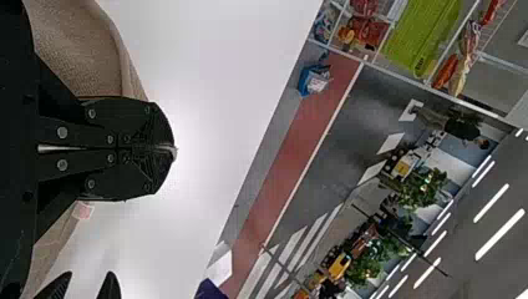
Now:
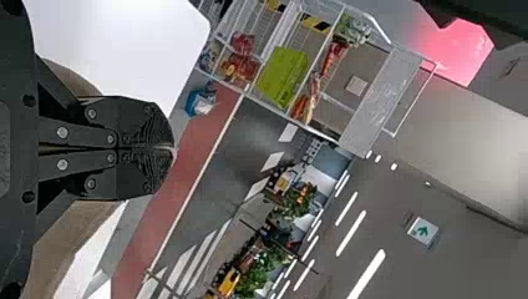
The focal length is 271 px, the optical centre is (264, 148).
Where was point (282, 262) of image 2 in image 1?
[398, 253]
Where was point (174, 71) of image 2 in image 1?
[291, 29]
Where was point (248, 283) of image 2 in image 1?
[359, 270]
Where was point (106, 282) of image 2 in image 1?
[228, 251]
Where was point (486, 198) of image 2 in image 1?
out of view
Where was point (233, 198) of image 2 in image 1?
[346, 182]
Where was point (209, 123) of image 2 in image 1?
[323, 102]
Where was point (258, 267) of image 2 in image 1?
[370, 255]
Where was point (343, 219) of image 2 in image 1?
[485, 216]
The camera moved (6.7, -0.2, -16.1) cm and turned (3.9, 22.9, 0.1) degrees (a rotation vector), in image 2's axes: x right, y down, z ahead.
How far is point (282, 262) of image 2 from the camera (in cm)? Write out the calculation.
In image 1: (398, 253)
Lens distortion: small
With the camera's turn undone = (398, 253) rotated by (-3.9, -22.9, -0.1) degrees = (282, 263)
Parallax in y = 263 - 262 = 1 px, too small to triangulate
Depth by eye ≈ 1144.5 cm
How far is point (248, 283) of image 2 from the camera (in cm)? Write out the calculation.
In image 1: (359, 270)
Lens distortion: small
With the camera's turn undone = (359, 270) rotated by (-3.9, -22.9, -0.1) degrees = (248, 285)
Parallax in y = 285 - 283 = 2 px, too small to triangulate
Depth by eye ≈ 1043.1 cm
